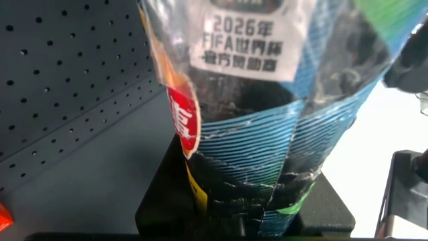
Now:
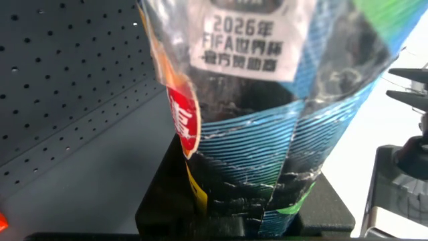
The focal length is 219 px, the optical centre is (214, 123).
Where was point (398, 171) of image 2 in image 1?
[417, 179]
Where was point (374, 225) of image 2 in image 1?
[390, 235]
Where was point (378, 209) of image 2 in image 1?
[395, 217]
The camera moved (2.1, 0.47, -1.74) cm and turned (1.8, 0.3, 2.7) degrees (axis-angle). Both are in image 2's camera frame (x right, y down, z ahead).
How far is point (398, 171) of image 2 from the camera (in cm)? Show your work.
Match in image 1: (417, 179)
Lens distortion: small
Without the rotation = (417, 179) rotated by (-1.8, -0.3, -2.7) degrees = (419, 176)
Disparity in x = 419 − 398 = 21 px
Pixels from centre = 419 − 214 = 205 px
Depth = (focal length × move right − pixels from centre × move ahead) / disparity = (219 × 2.1 − 205 × (-1.74)) / 21 = (459.9 − (-356.7)) / 21 = 816.6 / 21 = 38.9 cm
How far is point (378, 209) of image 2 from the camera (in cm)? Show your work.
Match in image 1: (395, 217)
Lens distortion: small
Without the rotation = (395, 217) rotated by (-1.8, -0.3, -2.7) degrees = (400, 216)
Disparity in x = 400 − 378 = 22 px
Pixels from centre = 400 − 214 = 186 px
Depth = (focal length × move right − pixels from centre × move ahead) / disparity = (219 × 2.1 − 186 × (-1.74)) / 22 = (459.9 − (-323.64)) / 22 = 783.54 / 22 = 35.6 cm
